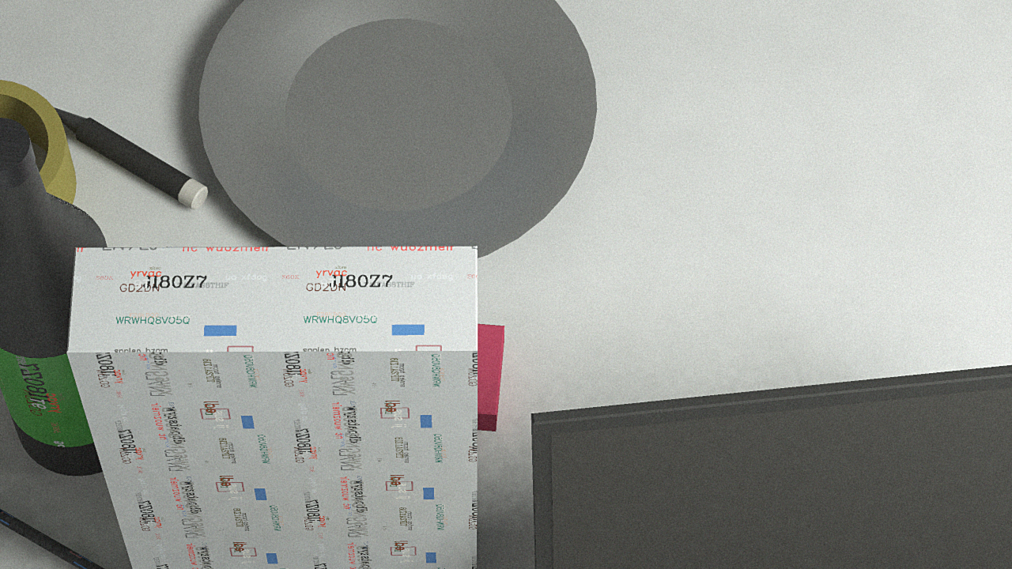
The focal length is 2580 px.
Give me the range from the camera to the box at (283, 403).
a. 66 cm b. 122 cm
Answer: b.
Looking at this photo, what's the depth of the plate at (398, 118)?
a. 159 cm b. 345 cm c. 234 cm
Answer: a.
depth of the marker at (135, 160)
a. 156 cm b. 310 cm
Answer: a.
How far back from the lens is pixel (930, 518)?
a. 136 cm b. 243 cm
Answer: a.
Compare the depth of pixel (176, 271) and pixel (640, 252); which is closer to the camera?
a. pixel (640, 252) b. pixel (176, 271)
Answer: b.
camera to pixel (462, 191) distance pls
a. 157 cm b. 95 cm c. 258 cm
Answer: a.
